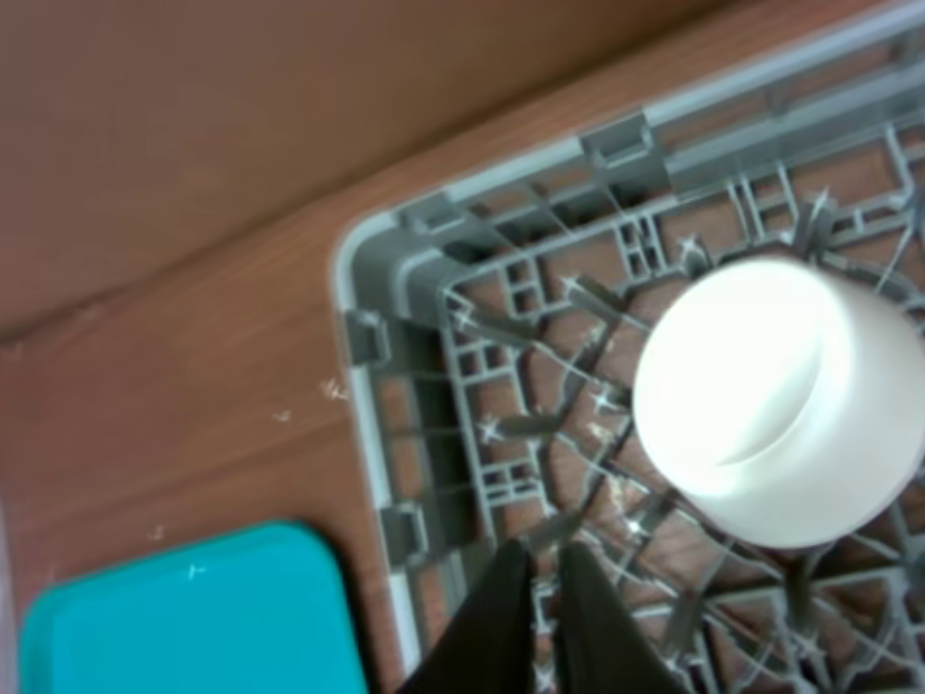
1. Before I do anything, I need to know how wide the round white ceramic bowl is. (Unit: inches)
4.3
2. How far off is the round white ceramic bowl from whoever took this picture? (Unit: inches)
9.3
